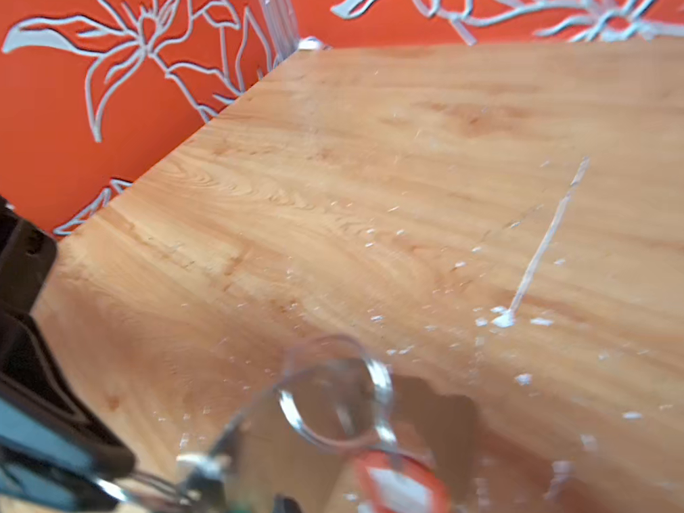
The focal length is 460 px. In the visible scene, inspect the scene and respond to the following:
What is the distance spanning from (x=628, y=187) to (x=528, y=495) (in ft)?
0.796

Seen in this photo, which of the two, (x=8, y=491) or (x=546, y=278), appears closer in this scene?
(x=8, y=491)

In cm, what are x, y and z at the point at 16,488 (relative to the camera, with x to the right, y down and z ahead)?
(-5.4, 3.7, 6.5)

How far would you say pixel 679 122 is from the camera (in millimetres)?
436

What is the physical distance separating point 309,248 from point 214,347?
129 mm

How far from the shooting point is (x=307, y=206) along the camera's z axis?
1.622 feet

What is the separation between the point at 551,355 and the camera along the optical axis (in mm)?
313

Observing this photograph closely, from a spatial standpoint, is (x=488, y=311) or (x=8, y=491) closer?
(x=8, y=491)

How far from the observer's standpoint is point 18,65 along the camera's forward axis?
557mm

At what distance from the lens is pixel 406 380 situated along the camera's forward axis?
1.050 ft

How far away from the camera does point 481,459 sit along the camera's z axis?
0.276 m

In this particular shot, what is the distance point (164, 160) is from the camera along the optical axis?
694 millimetres

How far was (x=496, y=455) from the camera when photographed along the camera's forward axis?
27.6 cm

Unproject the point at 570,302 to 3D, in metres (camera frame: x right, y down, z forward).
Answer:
(0.142, 0.029, 0.338)

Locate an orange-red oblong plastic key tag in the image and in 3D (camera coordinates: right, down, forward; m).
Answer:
(408, 499), at (0.034, 0.127, 0.266)

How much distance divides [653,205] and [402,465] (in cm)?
25.3

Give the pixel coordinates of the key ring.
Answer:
(377, 380)

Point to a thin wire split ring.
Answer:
[157,492]

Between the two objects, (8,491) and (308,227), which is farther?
(308,227)

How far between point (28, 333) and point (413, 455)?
23.2cm
